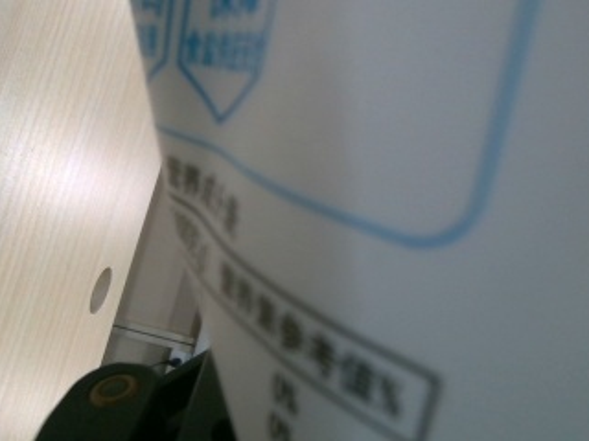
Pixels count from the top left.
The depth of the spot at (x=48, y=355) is 0.309 m.
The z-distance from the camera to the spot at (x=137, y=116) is 0.380 m.
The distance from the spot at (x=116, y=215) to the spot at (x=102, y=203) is 0.046 m.
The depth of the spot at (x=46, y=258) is 0.272 m.
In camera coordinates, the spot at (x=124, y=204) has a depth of 0.403 m.
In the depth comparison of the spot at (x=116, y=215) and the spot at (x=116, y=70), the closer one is the spot at (x=116, y=70).
